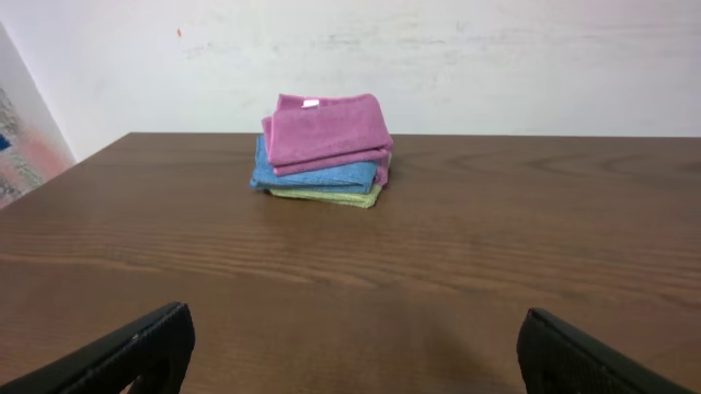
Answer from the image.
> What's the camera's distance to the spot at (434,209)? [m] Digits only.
0.422
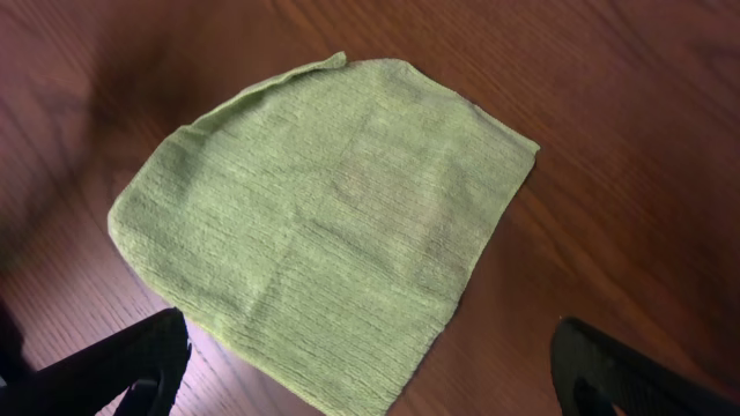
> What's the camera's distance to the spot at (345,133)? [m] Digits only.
0.347
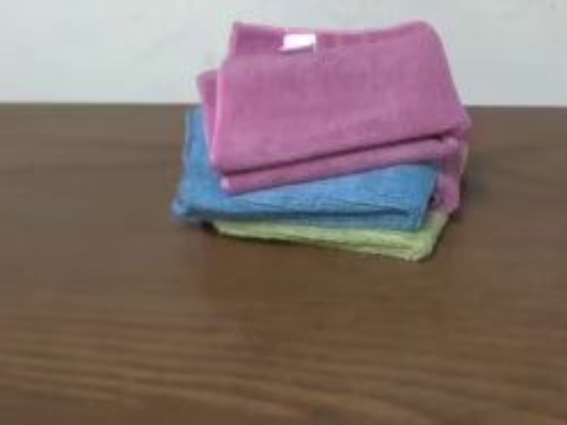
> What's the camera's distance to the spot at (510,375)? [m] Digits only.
0.333
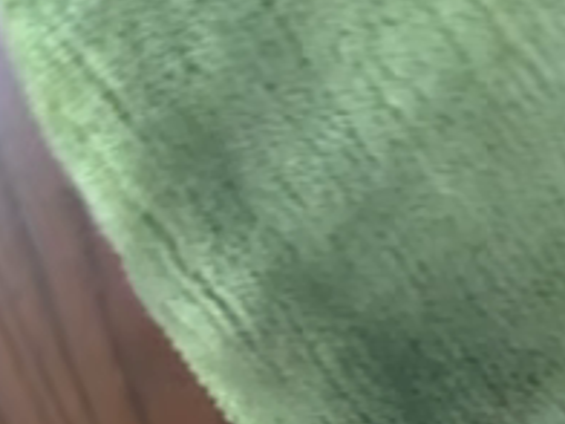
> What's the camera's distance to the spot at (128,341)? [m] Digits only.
0.180
